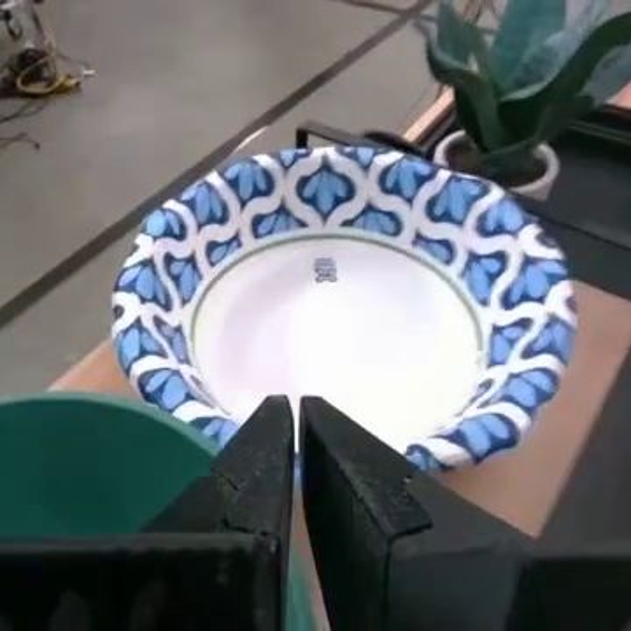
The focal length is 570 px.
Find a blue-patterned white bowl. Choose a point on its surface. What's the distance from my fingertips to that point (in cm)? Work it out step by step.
Where the fingertips would meet: pixel (296, 420), depth ≈ 11.0 cm
Blue-patterned white bowl: pixel (346, 277), depth ≈ 27.9 cm
Ahead = object depth - fingertip depth = 27.9 - 11.0 = 16.9 cm
Right of the fingertips ≈ 4.0 cm
Down from the fingertips ≈ -4.0 cm
Distance = sqrt(ahead^2 + right^2 + down^2) = sqrt(16.9^2 + 4.0^2 + (-4.0)^2) = 17.8 cm
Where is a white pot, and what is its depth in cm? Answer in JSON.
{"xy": [547, 177], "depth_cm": 45.3}
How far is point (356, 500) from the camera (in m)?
0.07
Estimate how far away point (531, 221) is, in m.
0.24
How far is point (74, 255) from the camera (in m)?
1.85
